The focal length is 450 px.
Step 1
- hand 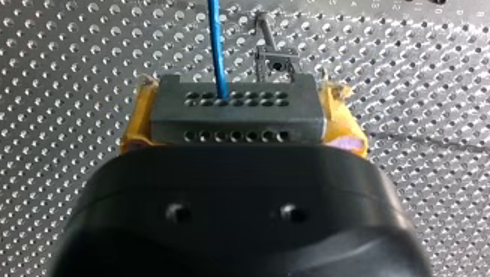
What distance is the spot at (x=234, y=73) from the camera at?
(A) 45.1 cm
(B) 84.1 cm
A
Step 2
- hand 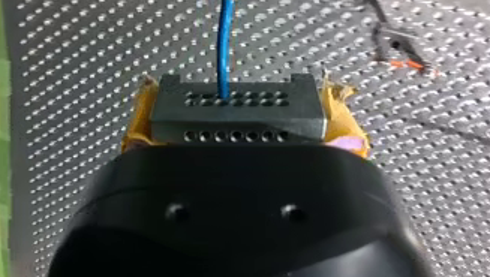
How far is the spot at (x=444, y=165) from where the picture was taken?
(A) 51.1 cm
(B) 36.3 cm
A
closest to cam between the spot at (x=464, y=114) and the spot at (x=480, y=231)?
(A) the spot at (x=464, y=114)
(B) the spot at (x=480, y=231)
A
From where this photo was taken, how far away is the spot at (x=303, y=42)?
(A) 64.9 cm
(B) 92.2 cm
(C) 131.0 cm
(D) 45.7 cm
D
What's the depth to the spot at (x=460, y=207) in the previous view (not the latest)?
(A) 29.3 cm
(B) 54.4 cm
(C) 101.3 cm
B
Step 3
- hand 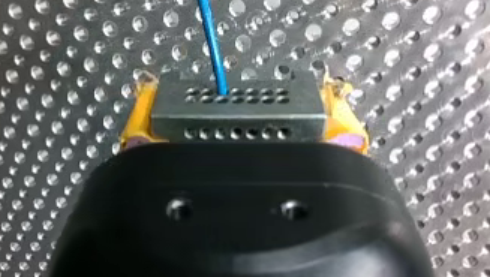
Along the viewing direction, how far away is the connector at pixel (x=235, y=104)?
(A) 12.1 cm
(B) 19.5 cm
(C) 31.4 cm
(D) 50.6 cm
A
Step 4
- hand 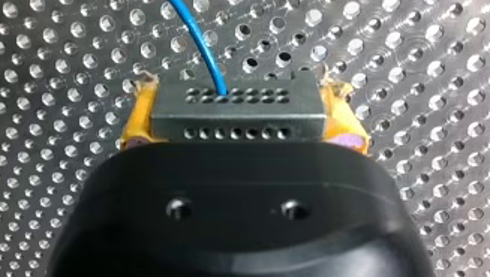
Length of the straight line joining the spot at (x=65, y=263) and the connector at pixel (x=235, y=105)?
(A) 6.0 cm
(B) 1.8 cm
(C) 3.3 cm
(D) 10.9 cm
A
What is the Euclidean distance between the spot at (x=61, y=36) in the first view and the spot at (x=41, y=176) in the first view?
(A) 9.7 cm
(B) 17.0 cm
B
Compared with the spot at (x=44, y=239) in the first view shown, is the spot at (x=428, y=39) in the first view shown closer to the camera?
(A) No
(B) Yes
B
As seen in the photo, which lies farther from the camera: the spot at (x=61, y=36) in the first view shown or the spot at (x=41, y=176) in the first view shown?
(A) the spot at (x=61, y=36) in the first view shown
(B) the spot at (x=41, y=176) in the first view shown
B
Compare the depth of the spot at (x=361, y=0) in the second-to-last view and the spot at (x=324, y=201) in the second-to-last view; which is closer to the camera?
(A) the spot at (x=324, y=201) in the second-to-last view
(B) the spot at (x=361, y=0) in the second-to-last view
A
